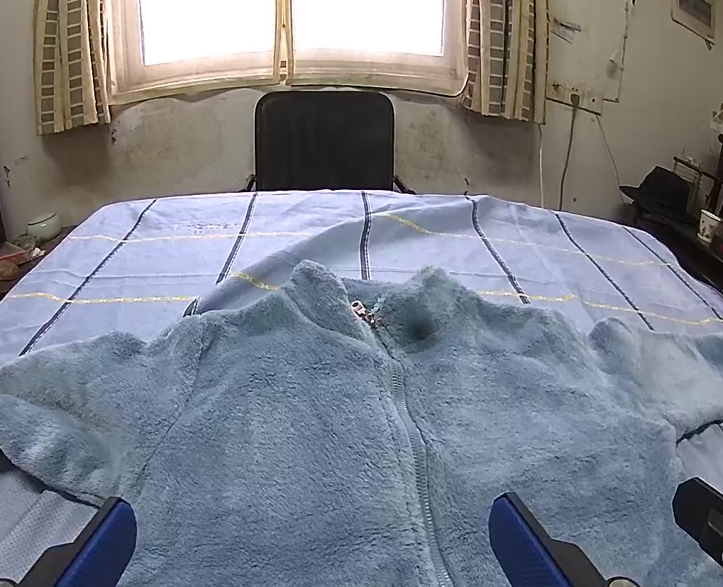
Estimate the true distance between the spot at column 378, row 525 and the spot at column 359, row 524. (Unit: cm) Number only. 0.9
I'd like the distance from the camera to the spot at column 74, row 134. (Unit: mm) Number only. 1187
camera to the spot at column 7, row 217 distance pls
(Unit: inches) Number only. 49.0
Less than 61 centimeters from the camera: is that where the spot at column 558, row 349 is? yes
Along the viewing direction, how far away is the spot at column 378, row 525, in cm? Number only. 18.7
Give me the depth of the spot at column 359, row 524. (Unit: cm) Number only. 18.6
